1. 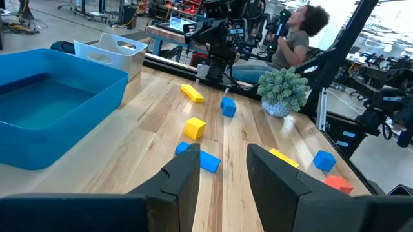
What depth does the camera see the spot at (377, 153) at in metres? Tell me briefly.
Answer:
That's 2.70 m.
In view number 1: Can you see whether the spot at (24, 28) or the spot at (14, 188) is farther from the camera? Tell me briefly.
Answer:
The spot at (24, 28) lies farther out.
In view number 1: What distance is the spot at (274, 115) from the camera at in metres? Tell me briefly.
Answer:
0.64 m from the camera.
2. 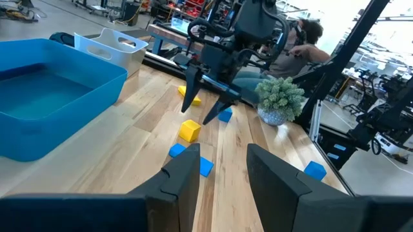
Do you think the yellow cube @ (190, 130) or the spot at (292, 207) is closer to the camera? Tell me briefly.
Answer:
the spot at (292, 207)
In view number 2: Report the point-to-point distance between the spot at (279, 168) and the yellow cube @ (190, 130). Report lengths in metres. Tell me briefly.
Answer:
Looks like 0.34 m.
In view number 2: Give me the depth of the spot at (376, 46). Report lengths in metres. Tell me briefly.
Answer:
3.58 m, roughly.
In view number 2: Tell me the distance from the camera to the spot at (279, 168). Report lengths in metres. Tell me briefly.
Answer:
0.08 m, roughly.
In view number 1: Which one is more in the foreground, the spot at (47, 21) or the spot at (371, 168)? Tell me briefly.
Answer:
The spot at (371, 168) is closer to the camera.
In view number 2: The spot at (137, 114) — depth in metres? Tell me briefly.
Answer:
Its depth is about 0.43 m.
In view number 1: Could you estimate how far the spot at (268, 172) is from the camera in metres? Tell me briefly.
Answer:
It's about 0.08 m away.
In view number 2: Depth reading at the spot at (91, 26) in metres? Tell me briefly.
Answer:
4.11 m from the camera.
